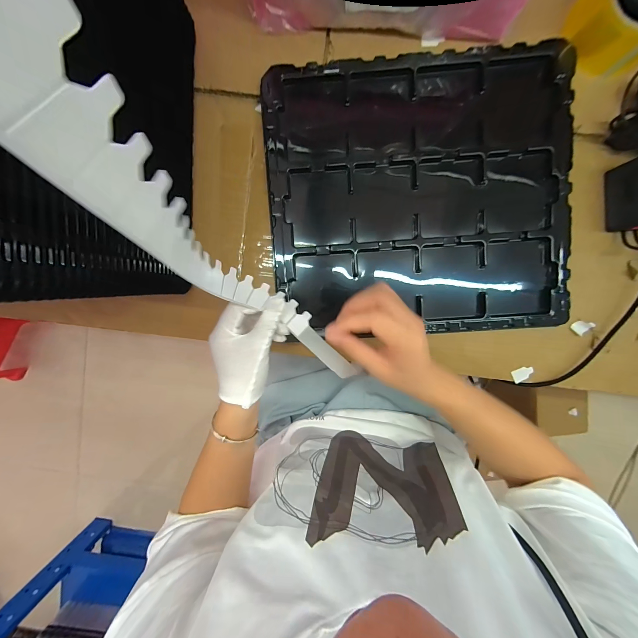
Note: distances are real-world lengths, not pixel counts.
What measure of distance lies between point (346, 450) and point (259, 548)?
0.541ft

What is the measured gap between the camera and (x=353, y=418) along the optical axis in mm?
419

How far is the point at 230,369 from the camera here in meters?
0.29

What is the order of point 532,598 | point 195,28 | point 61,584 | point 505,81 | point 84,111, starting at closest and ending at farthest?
point 84,111, point 532,598, point 195,28, point 505,81, point 61,584

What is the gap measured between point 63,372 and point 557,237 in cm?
192.7

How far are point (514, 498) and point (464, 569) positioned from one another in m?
0.13

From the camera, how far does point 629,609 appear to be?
0.596ft

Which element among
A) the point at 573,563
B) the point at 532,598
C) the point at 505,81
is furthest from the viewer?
the point at 505,81

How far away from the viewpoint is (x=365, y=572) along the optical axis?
21.0 centimetres

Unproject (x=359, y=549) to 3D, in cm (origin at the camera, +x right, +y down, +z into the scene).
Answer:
(3.4, 19.3, 22.6)

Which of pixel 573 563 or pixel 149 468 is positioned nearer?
pixel 573 563

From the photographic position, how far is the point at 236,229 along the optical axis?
1.187ft

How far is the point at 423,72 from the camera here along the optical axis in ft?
1.11

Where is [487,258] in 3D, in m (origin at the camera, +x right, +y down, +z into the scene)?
(0.217, -0.077, 0.348)

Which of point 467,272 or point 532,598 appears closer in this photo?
point 532,598

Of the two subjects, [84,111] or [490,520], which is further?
[490,520]

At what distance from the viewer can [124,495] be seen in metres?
1.46

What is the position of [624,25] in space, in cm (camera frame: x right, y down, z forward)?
(34.8, -33.4, 30.8)

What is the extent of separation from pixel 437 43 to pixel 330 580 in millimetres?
582

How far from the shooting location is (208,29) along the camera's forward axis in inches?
13.45

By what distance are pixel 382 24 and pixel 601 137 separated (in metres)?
0.32

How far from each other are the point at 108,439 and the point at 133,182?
69.08 inches

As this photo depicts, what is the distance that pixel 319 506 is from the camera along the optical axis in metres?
0.26
